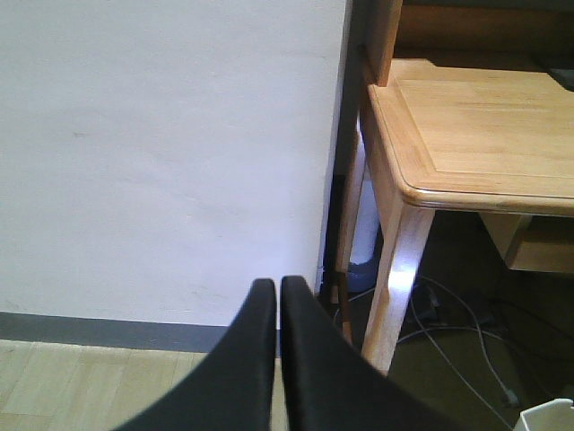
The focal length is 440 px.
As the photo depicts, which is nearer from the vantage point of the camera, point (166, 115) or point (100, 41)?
point (100, 41)

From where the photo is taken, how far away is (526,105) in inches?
26.29

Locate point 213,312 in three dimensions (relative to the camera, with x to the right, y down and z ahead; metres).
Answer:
(-0.151, 0.278, 1.072)

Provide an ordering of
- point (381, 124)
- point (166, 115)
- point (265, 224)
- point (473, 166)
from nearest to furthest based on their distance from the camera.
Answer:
point (473, 166) → point (381, 124) → point (166, 115) → point (265, 224)

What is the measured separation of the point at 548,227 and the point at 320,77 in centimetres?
38.8

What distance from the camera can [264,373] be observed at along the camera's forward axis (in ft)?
0.243

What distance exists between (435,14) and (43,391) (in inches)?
46.95

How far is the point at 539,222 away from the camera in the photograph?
52.9 centimetres

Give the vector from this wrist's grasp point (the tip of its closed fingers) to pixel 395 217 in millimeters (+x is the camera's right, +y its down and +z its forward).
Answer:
(147, -4, 427)

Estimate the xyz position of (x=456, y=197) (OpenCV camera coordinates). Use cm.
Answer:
(19.3, 0.1, 48.0)

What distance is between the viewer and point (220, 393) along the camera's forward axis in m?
0.067

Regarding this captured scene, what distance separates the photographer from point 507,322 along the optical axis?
127.9 centimetres

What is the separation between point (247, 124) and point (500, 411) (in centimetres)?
90.6

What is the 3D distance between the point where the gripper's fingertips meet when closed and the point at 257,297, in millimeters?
18

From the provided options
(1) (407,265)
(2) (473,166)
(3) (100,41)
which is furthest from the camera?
(3) (100,41)

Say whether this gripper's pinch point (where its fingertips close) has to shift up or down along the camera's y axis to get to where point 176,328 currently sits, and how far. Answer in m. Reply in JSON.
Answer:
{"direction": "down", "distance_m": 0.297}

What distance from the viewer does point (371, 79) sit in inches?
29.50

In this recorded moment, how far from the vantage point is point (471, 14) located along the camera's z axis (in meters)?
0.852

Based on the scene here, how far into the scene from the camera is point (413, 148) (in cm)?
55.8

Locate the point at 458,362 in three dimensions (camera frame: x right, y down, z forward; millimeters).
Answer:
(477, 434, 1175)

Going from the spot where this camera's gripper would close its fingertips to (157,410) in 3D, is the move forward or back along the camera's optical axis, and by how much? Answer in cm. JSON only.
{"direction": "back", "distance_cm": 5.7}

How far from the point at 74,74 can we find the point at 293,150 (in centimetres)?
38.7

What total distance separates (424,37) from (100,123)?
2.095 feet

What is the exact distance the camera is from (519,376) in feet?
3.741

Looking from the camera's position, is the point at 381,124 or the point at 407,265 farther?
the point at 381,124

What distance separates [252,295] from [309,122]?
2.239 ft
